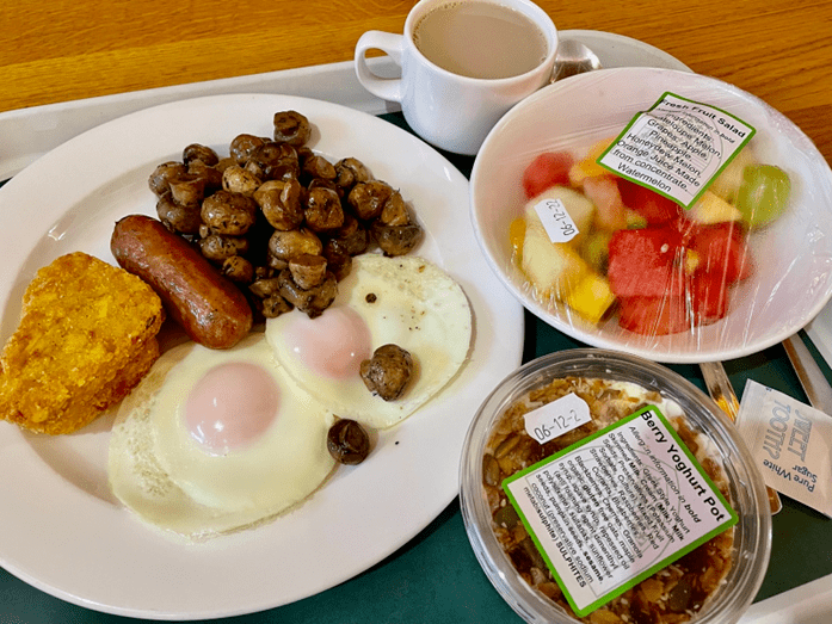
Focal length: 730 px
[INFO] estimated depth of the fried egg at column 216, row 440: 31.5 cm
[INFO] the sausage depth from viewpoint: 32.5 cm
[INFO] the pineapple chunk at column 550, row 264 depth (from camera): 31.7 cm
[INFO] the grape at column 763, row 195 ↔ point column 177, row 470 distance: 28.3 cm
